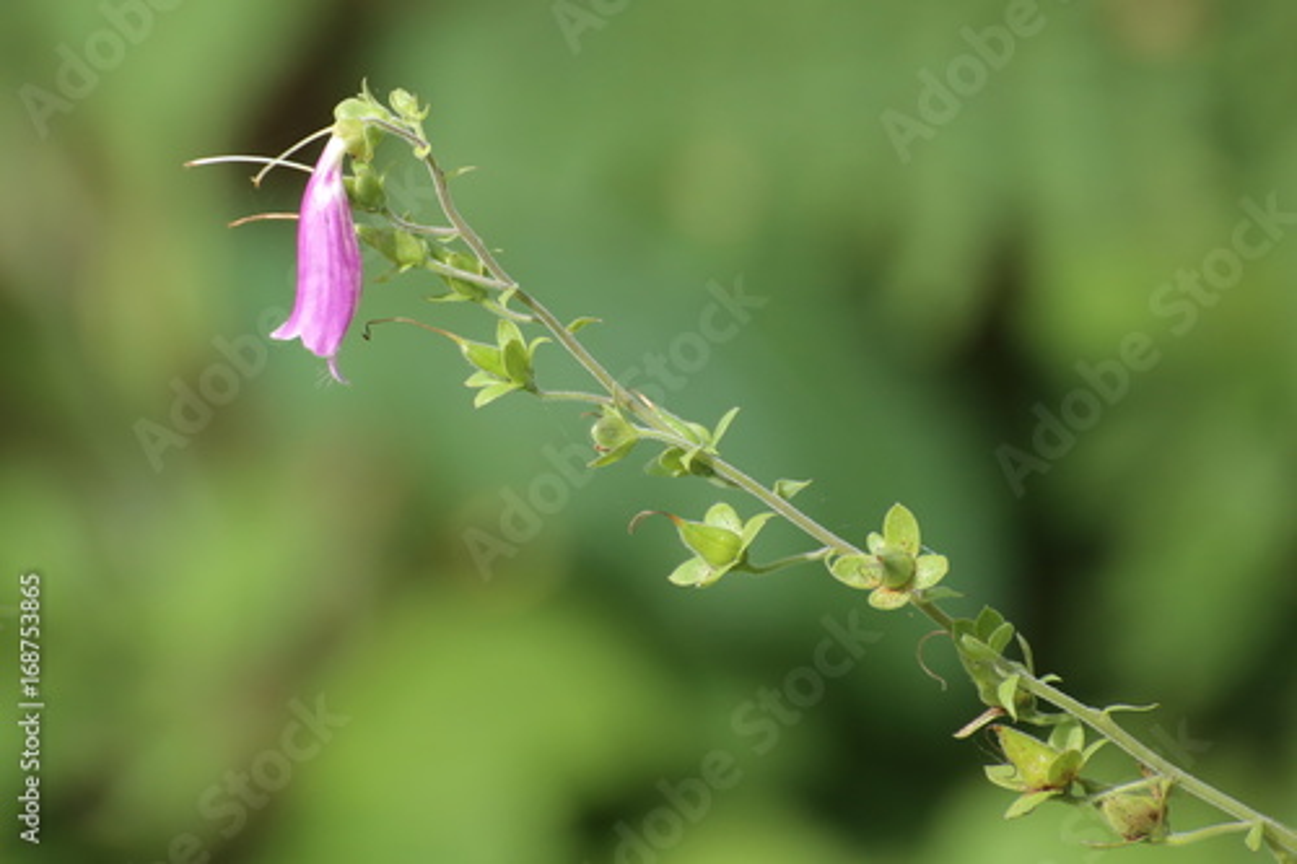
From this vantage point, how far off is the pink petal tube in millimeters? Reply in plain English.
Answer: The camera is 508 millimeters from the pink petal tube.
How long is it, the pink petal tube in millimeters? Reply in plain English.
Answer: I'd say 43 millimeters.
